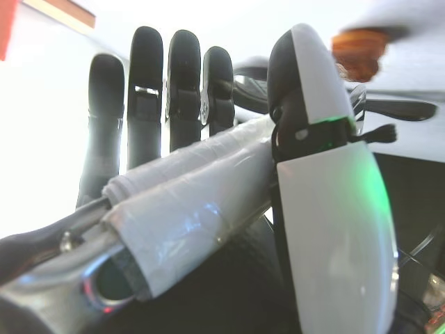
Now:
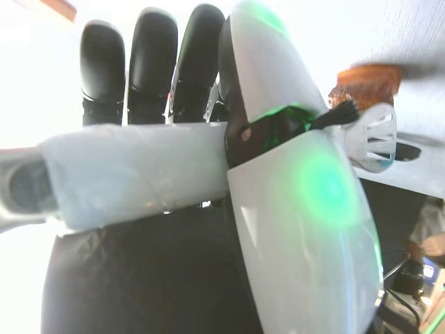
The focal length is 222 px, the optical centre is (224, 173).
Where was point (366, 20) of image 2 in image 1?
out of view
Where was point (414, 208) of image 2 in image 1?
out of view
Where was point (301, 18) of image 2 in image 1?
out of view
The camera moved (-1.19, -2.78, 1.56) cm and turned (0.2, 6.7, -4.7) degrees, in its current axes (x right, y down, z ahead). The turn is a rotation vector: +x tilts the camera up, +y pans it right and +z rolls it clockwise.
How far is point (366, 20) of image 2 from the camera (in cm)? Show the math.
In image 1: out of view, so can't triangulate
Depth ≈ 11.9 cm
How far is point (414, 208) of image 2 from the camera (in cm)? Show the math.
In image 1: out of view, so can't triangulate
Depth ≈ 90.3 cm
